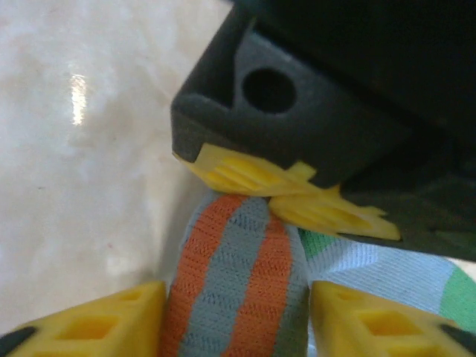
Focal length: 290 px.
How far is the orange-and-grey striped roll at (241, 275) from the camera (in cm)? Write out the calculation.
Actual size: about 4.1 cm
Edge pixels: (175, 273), (307, 277)
Size in the image = sqrt((307 - 175)^2 + (277 - 273)^2) = 132 px
Depth = focal length * actual size / size in the image = 290 * 4.1 / 132 = 9.0 cm
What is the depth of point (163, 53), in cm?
11.4
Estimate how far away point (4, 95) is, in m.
0.087
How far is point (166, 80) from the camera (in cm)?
11.3
